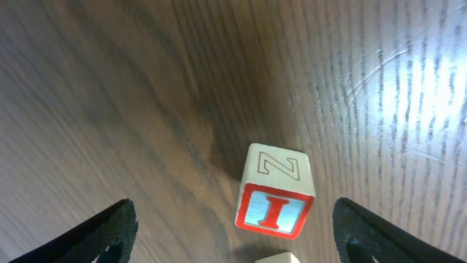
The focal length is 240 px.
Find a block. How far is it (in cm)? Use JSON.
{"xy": [276, 196], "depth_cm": 9.8}
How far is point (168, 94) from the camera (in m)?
0.12
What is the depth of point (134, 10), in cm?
9.8
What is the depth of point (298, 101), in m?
0.11
